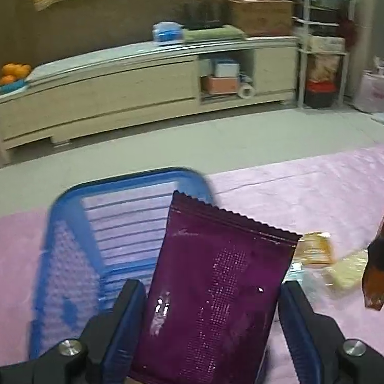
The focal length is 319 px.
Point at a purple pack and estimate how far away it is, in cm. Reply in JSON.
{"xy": [212, 311], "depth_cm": 10.9}
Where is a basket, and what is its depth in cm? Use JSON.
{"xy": [65, 270], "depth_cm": 30.9}
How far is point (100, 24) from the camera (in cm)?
155.2
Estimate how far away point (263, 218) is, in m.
0.48
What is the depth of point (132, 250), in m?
0.41
